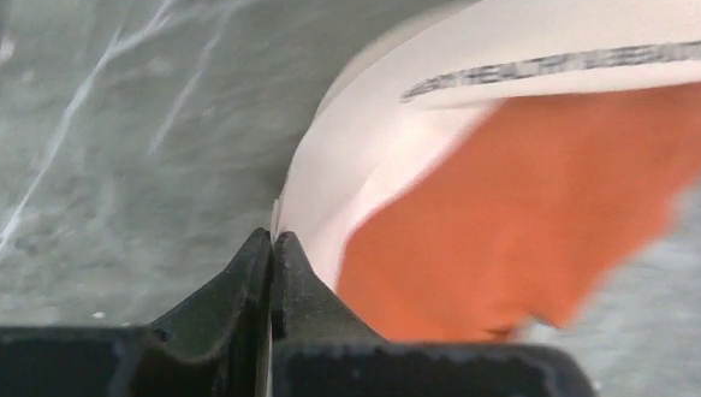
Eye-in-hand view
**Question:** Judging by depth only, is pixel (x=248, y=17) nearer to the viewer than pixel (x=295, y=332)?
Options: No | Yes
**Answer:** No

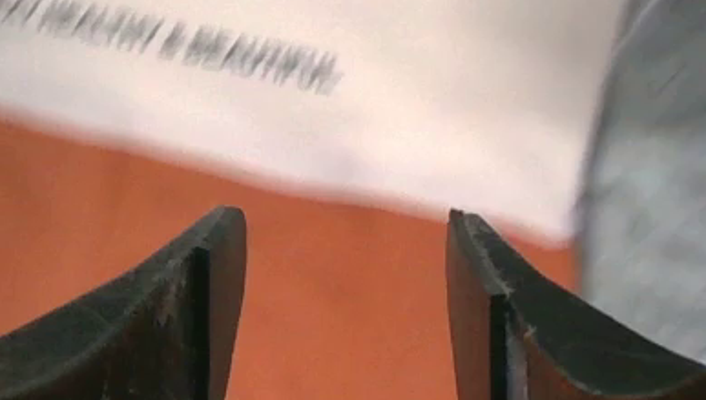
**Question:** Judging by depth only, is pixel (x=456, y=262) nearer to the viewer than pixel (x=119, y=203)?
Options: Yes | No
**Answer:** Yes

